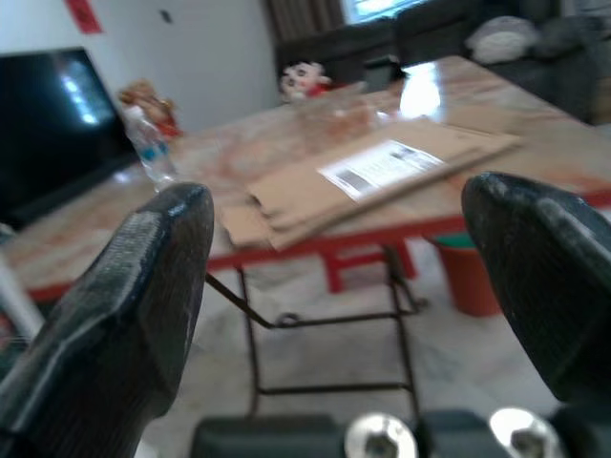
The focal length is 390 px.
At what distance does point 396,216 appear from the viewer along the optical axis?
1.025 ft

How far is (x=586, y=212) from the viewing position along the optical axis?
6.5 cm

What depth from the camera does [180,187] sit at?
8.9 centimetres

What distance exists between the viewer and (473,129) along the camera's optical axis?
0.42 meters

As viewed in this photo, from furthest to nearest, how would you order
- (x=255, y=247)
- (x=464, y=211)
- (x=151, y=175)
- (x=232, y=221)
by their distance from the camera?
(x=151, y=175), (x=232, y=221), (x=255, y=247), (x=464, y=211)

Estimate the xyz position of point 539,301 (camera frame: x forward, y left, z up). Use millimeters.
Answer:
(70, -43, -14)

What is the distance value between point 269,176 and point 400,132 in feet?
0.55

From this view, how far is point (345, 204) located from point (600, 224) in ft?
0.92

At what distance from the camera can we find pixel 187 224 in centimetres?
7.5

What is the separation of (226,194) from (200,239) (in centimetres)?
42.4

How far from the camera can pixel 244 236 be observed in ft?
1.14

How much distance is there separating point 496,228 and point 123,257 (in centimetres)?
7.3

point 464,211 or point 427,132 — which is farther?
point 427,132

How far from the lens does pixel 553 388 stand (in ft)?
0.23

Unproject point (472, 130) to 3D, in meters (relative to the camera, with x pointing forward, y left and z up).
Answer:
(0.415, -0.182, 0.102)

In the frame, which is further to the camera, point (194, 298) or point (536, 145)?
point (536, 145)

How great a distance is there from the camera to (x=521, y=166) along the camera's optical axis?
321 millimetres

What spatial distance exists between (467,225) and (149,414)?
0.08 metres

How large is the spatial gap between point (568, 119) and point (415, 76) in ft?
1.73

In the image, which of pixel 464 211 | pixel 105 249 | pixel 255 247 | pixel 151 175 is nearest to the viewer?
pixel 105 249

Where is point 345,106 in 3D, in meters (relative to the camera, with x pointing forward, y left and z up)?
(0.805, -0.088, 0.246)

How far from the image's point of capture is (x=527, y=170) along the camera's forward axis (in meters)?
0.31

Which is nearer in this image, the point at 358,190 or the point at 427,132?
the point at 358,190
